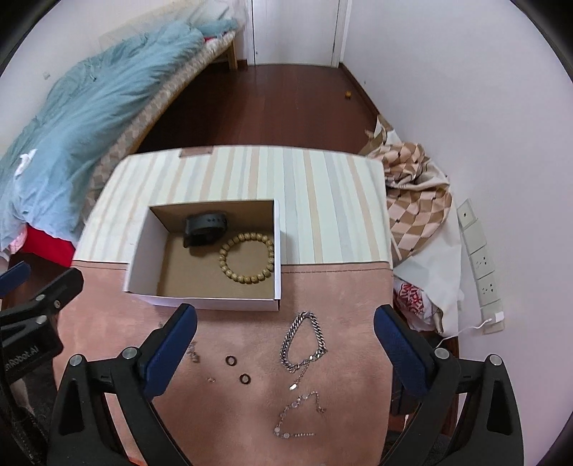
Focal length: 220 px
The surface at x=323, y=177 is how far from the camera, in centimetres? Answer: 36.9cm
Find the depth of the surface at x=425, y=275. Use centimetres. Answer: 56.1cm
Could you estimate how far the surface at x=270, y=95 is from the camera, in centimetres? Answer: 132.9cm
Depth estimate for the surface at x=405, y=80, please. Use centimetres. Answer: 76.9cm
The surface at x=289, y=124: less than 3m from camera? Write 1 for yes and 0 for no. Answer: 1
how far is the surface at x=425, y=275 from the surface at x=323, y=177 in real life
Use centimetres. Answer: 45.4cm
